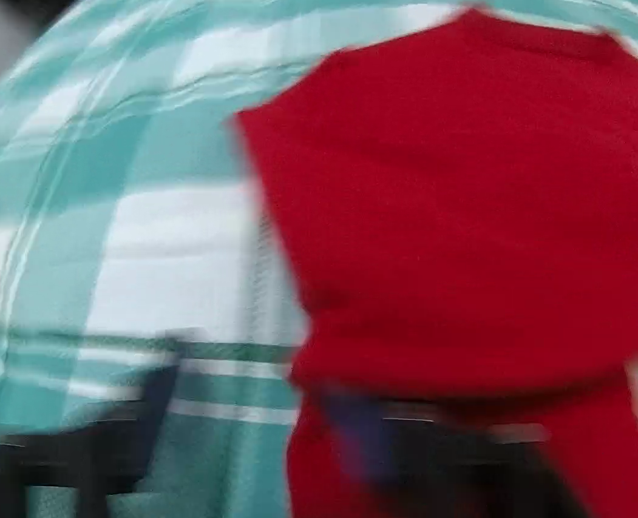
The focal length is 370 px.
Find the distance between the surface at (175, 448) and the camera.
10.7 centimetres
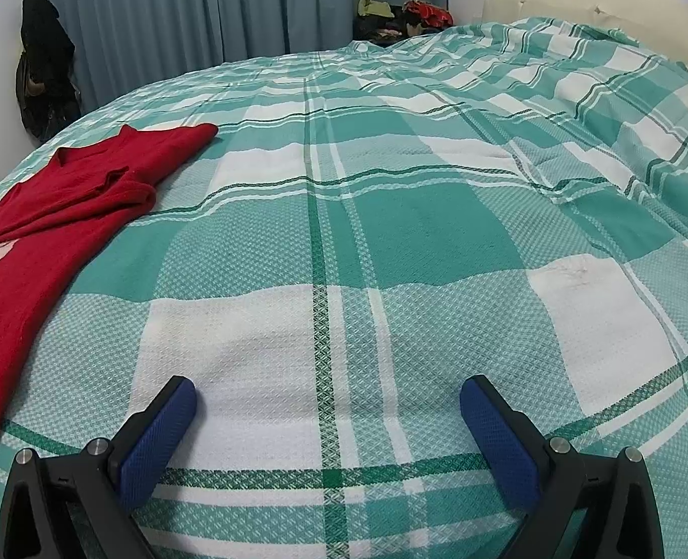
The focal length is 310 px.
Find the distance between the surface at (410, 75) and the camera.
50.9 centimetres
